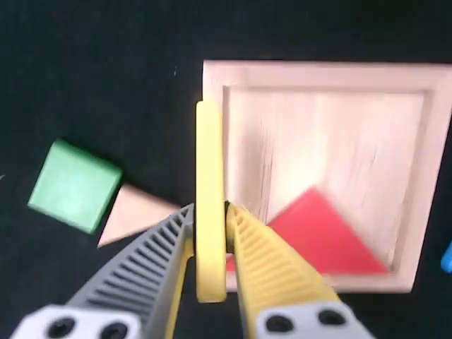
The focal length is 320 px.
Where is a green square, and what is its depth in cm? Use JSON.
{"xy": [74, 185], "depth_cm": 15.8}
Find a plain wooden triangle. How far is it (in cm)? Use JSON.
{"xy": [135, 218], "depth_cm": 16.8}
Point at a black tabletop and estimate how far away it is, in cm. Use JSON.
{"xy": [106, 70], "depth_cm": 14.9}
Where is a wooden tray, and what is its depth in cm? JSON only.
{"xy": [318, 70], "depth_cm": 14.7}
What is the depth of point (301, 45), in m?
0.147
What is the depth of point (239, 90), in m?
0.151
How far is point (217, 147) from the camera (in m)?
0.115
